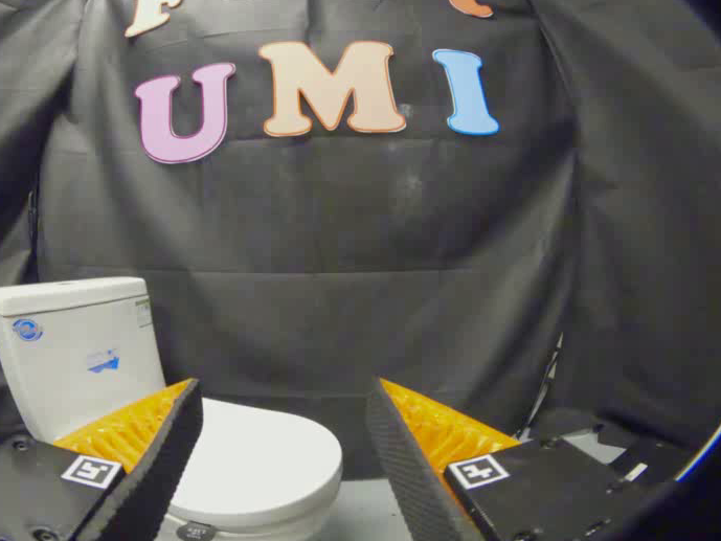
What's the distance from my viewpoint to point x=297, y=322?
82.6 cm
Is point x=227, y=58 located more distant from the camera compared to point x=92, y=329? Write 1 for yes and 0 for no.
1
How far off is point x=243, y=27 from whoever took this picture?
67.3 cm
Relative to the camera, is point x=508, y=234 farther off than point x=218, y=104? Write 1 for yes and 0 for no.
1
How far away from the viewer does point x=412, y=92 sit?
75.4 cm
